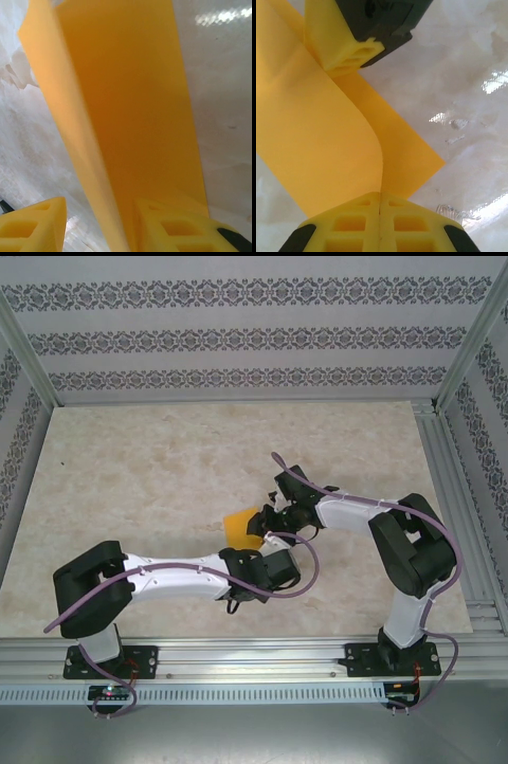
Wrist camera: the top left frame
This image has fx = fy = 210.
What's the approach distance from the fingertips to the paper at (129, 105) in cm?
About 1.8cm along the axis.
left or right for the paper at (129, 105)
From what I can see, right.
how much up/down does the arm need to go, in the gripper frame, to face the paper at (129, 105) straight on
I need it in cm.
Looks like 4.2cm up.
